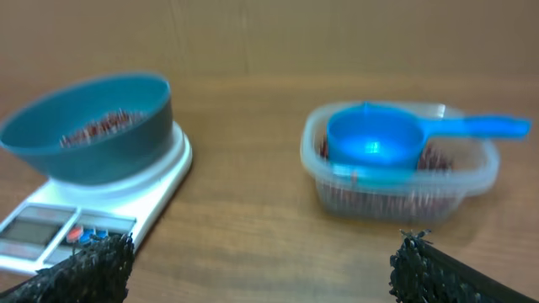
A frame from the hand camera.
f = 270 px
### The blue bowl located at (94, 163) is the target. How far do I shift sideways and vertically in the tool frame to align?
15.9 centimeters left, 4.3 centimeters down

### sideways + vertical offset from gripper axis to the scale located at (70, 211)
20.5 centimeters left, 10.3 centimeters down

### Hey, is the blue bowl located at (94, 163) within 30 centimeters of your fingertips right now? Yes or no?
Yes

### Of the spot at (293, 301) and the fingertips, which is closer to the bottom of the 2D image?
The spot at (293, 301)

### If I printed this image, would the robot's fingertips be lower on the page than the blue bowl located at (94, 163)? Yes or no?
Yes

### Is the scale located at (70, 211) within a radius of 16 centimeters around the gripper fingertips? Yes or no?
No

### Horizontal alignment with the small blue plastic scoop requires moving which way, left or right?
right

